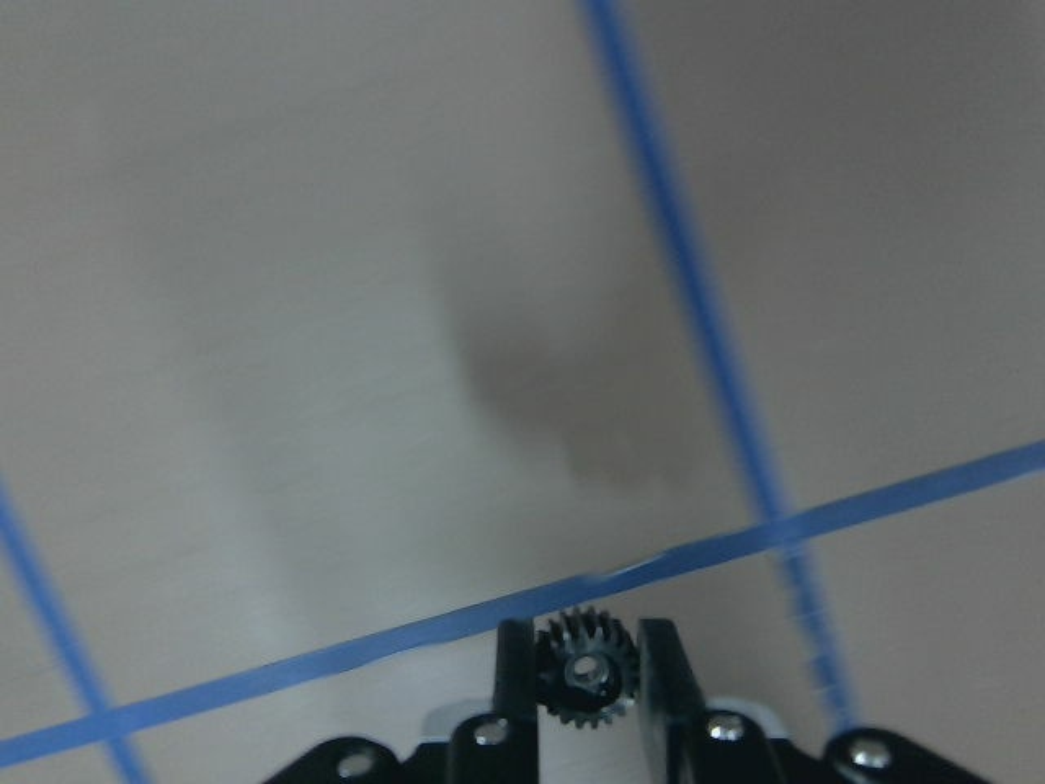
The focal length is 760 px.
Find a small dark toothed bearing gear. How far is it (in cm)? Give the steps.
Location: (585, 649)
Endpoints: (586, 610), (586, 724)
Size in pixels = 724 − 610 = 114 px
Actual size ≈ 2.1 cm
Depth = focal length × actual size / size in pixels = 760 × 2.1 / 114 = 14.0 cm
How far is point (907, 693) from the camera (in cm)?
24.5
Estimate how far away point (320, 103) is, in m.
0.210
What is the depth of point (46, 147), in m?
0.212
